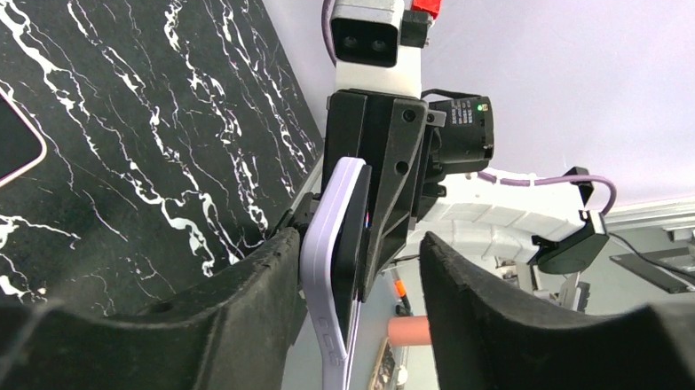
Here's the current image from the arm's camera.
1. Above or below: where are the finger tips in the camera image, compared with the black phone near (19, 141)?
Below.
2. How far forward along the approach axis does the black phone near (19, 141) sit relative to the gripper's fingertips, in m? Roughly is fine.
0.10 meters.
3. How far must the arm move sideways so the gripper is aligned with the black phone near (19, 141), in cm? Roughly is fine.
Left by 23 centimeters.
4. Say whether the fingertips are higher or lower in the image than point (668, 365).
Higher.
